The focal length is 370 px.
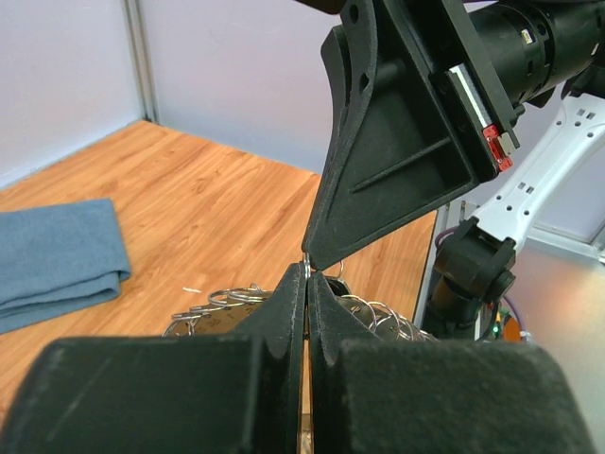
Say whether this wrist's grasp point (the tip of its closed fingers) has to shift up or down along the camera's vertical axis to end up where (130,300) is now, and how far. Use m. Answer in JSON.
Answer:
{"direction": "down", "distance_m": 0.074}

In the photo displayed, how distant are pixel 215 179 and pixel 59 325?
0.369 m

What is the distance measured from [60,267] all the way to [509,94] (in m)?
0.544

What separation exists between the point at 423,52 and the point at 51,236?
22.44 inches

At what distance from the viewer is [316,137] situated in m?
0.794

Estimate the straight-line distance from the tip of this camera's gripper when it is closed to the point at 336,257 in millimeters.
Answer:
15

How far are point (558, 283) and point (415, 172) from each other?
58.6 centimetres

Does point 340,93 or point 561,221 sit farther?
point 561,221

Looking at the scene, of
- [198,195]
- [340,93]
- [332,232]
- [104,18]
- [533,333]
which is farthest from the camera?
[104,18]

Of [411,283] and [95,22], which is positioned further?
[95,22]

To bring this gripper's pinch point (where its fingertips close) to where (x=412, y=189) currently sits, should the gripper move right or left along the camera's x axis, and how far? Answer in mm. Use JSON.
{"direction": "right", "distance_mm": 47}

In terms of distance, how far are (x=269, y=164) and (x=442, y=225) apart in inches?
14.59

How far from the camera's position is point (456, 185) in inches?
6.40

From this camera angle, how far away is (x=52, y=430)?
0.030 meters

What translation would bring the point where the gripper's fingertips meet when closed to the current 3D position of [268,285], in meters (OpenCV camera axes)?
(-0.056, 0.060, 0.382)

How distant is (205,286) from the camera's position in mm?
517

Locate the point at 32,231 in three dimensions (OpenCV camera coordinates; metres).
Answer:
(-0.403, 0.001, 0.533)

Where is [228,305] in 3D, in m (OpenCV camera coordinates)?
(-0.033, 0.031, 0.150)

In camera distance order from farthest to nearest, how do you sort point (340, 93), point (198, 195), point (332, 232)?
point (198, 195), point (340, 93), point (332, 232)

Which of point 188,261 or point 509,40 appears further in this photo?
point 188,261

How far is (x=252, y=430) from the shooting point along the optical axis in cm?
3.3

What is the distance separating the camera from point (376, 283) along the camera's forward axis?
55.7 cm

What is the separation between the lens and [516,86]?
0.173m

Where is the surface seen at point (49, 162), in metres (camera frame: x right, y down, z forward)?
(-0.497, -0.131, 0.701)

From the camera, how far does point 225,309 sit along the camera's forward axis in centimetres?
15.1

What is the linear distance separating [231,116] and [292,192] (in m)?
0.272

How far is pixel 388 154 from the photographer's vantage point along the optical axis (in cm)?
16.2
